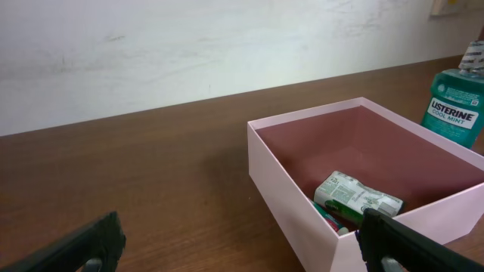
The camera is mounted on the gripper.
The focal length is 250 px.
In the left-right direction, the teal mouthwash bottle is displaced from the claw by 28.9 cm to the right.
The remaining forward travel before the fingers are even with the teal mouthwash bottle is 24.1 cm.
The gripper's remaining advance to be level with the box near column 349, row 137 is 29.2 cm.
The side of the gripper that the box is on is the right.
